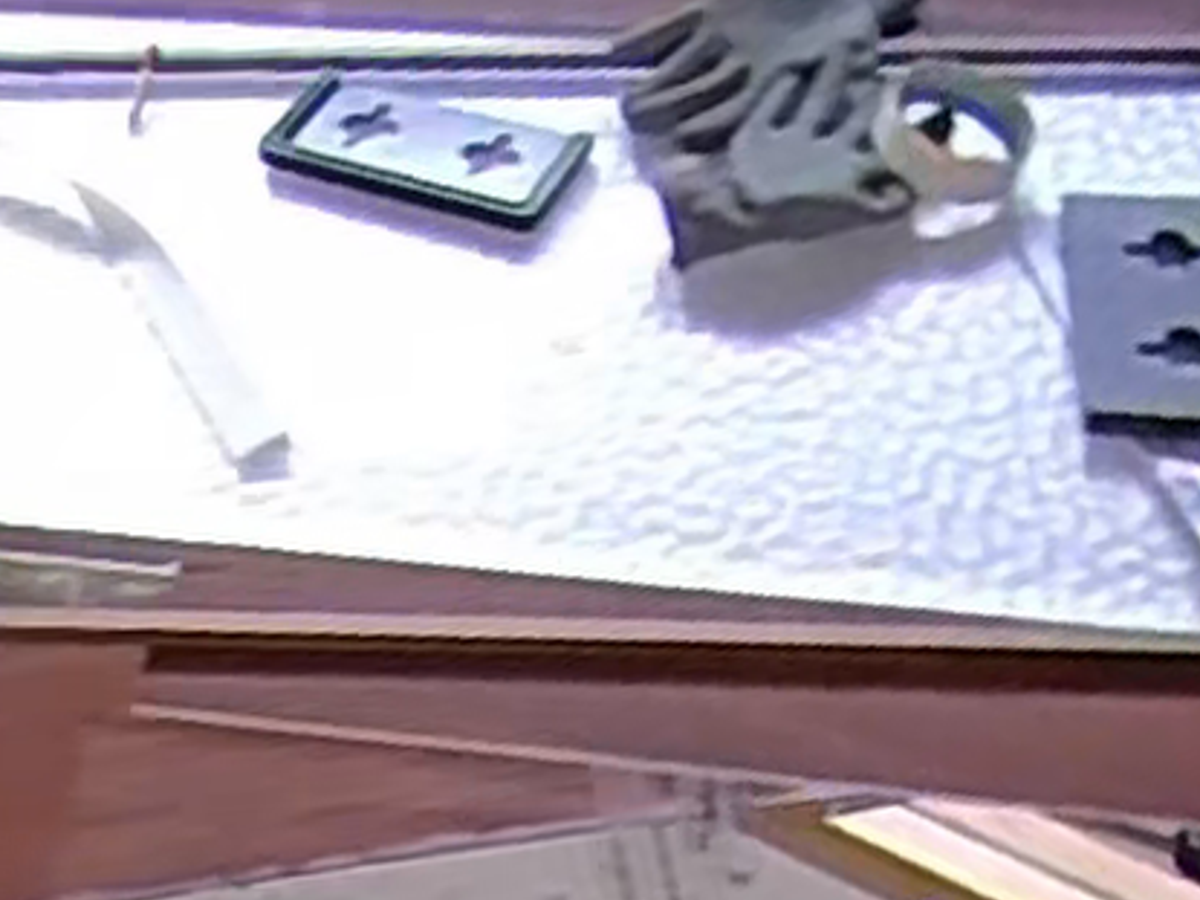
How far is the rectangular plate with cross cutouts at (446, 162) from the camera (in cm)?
124.6
